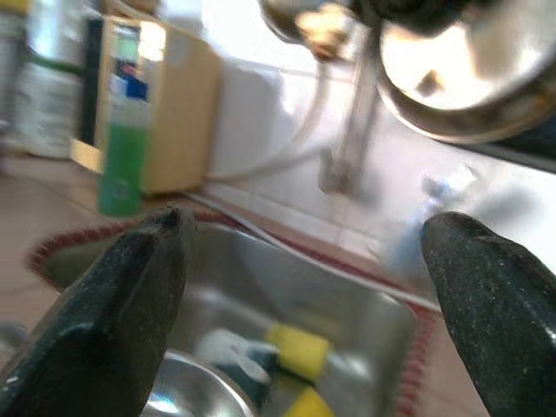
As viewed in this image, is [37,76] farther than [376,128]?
Yes

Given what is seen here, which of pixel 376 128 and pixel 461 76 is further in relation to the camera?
pixel 376 128

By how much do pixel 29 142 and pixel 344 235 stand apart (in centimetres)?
66.2

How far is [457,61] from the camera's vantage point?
1.424ft

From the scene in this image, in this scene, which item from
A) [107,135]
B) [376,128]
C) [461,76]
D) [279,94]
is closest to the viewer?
[461,76]

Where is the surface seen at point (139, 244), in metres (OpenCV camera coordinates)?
(-0.028, 0.009, 0.071)

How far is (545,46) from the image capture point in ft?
1.228

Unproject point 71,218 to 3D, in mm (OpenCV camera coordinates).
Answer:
(-281, 22, 475)

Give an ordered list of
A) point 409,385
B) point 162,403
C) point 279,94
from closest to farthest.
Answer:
1. point 162,403
2. point 409,385
3. point 279,94

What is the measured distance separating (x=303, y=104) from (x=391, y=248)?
0.960 feet

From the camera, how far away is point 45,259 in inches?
14.96

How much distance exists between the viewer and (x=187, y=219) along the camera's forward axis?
9.3 cm

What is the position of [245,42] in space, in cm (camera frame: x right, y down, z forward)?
(-6.1, -31.0, 67.2)

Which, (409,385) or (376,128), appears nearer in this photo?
(409,385)

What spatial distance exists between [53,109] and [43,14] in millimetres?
176

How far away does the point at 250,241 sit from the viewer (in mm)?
599

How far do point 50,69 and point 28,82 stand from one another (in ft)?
0.174

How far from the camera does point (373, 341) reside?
497 millimetres

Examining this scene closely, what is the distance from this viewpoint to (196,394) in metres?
0.214

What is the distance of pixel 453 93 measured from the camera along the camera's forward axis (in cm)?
43.9

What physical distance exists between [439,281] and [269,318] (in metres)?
0.530

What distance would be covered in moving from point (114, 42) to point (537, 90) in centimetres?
61.5

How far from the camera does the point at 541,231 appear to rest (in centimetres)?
47.2
